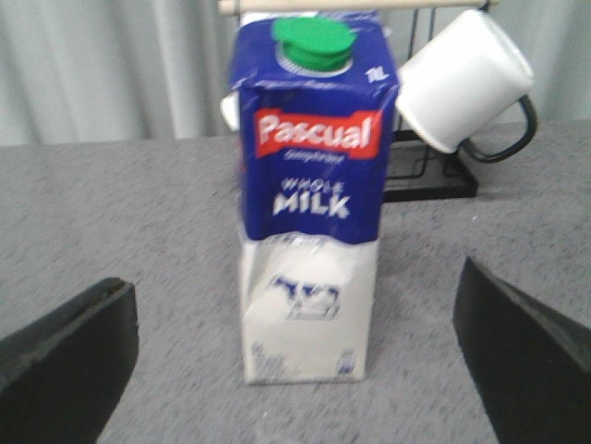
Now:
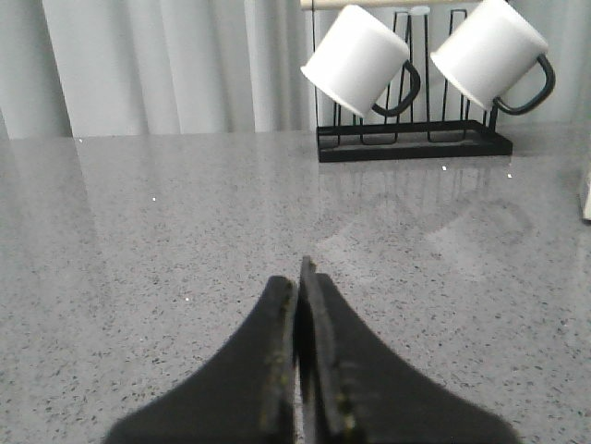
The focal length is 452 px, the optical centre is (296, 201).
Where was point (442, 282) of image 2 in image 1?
out of view
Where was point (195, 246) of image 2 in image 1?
hidden
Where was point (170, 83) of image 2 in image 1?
[57, 83]
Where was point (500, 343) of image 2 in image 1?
out of view
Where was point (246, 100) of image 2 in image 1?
[160, 99]
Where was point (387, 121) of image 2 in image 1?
hidden
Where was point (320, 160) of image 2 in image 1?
hidden
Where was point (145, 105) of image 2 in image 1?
[29, 109]
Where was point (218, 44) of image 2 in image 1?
[115, 32]
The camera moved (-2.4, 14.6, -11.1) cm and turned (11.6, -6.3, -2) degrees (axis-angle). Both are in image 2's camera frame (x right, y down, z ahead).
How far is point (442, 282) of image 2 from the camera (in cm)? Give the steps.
Same point in image 1: out of view, so can't triangulate
Depth ≈ 29.1 cm
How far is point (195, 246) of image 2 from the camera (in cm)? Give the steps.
Same point in image 1: hidden, so can't triangulate
Depth ≈ 35.6 cm
